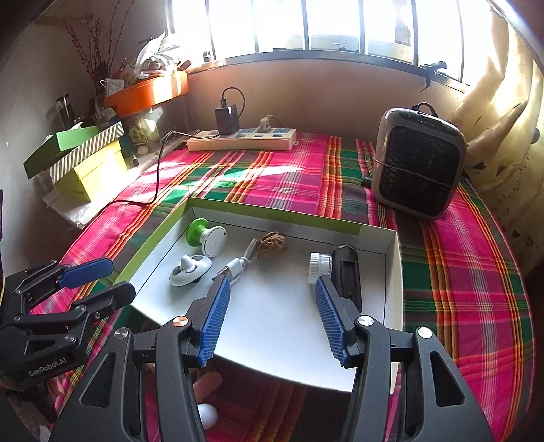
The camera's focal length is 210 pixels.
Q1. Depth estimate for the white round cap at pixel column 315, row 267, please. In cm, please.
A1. 16.9 centimeters

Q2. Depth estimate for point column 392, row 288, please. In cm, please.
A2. 15.2 centimeters

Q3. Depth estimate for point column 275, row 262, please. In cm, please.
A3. 20.4 centimeters

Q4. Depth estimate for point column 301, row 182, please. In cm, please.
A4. 30.9 centimeters

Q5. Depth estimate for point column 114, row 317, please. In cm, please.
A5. 16.6 centimeters

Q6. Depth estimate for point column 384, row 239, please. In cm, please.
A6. 18.4 centimeters

